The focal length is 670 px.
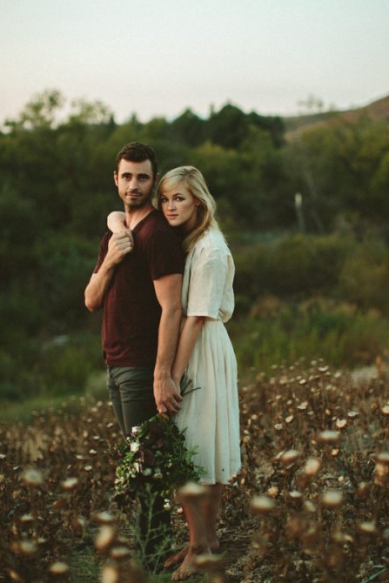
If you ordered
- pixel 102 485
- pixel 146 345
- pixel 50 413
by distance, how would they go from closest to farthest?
pixel 146 345
pixel 102 485
pixel 50 413

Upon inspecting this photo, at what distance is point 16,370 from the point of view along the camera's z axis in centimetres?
1418

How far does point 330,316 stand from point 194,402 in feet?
33.3

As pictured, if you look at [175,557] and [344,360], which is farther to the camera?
[344,360]

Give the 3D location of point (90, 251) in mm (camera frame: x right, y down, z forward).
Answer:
(-3558, -1355, 22813)

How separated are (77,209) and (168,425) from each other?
25017 mm

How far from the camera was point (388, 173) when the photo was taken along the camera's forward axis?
29.9 m

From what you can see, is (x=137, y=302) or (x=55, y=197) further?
(x=55, y=197)

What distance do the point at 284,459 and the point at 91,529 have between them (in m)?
2.10

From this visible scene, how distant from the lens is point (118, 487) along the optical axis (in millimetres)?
3099

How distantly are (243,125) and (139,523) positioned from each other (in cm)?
4582

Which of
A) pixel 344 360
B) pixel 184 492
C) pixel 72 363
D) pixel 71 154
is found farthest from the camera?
pixel 71 154

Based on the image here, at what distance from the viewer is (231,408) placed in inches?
128

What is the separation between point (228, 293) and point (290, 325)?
10.7 meters

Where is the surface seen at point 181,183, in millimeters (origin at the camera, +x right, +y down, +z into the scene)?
(-63, -523, 3208)

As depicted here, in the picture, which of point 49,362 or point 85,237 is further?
point 85,237

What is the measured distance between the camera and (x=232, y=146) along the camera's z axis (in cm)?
4644

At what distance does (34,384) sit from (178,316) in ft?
35.1

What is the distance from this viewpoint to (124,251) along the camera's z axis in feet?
10.2

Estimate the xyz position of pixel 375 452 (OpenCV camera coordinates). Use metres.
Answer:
(1.06, 0.94, 3.93)

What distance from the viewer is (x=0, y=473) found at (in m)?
3.76

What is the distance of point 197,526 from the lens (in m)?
3.09

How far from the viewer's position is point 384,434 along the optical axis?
3.44m
